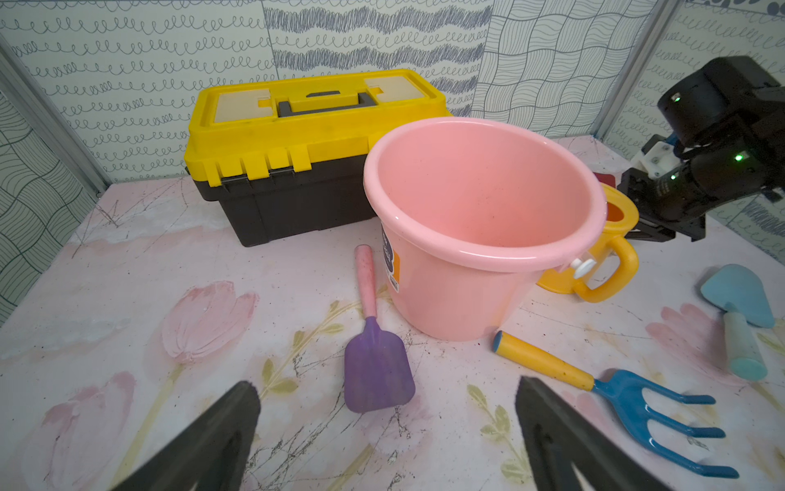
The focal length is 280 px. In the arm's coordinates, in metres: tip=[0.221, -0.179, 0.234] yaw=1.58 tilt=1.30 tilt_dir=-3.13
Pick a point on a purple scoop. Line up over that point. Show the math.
Purple scoop: pixel (377, 372)
Where the gripper would land: below the image
Offset right in the image ≈ -0.008 m
Offset up in the image ≈ 0.095 m
Image right, in the arm's axes = (cos(yaw), sin(yaw)) = (cos(1.58), sin(1.58)) = (-0.009, 1.000)
Image up, in the arm's axes = (-sin(yaw), cos(yaw)) = (-1.000, -0.009)
Move = offset right × image right + offset up × image up = -0.008 × (-0.009, 1.000) + 0.095 × (-1.000, -0.009) = (-0.095, -0.009) m
Goal = tip + move = (0.221, -0.179) + (-0.095, -0.009) = (0.126, -0.188) m
Length of the move = √((-0.095)² + (-0.009)²) = 0.095 m
Already lined up (within 0.02 m)? 0.095 ≥ 0.02, so no
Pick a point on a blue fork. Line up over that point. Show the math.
Blue fork: pixel (622, 389)
Where the gripper would land: below the image
Offset right in the image ≈ 0.255 m
Offset up in the image ≈ 0.080 m
Image right, in the arm's axes = (cos(yaw), sin(yaw)) = (cos(1.58), sin(1.58)) = (-0.009, 1.000)
Image up, in the arm's axes = (-sin(yaw), cos(yaw)) = (-1.000, -0.009)
Move = offset right × image right + offset up × image up = 0.255 × (-0.009, 1.000) + 0.080 × (-1.000, -0.009) = (-0.082, 0.254) m
Goal = tip + move = (0.221, -0.179) + (-0.082, 0.254) = (0.139, 0.075) m
Length of the move = √((-0.082)² + 0.254²) = 0.267 m
Already lined up (within 0.02 m)? 0.267 ≥ 0.02, so no
